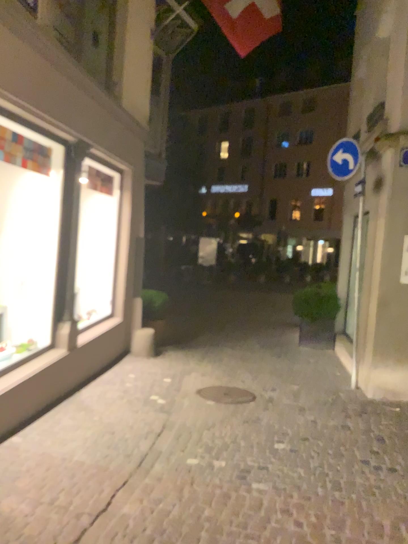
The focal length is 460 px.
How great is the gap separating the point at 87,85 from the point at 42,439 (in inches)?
142

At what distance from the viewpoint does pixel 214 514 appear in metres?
2.90

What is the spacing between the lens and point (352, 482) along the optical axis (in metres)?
3.43

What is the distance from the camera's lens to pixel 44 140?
14.1 feet

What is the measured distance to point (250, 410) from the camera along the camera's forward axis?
16.0 feet

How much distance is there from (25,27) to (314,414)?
438 centimetres

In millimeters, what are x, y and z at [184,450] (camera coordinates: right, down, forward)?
(-152, 1537, 3832)

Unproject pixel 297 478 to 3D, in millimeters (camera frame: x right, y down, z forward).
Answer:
(706, 1588, 3445)

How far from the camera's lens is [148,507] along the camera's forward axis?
2941 millimetres

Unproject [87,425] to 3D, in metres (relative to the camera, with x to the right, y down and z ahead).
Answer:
(-1.07, 1.47, 4.25)

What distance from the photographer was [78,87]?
15.5ft

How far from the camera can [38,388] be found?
4.39 meters

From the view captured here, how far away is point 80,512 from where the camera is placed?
9.30ft

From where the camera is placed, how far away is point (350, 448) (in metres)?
4.02
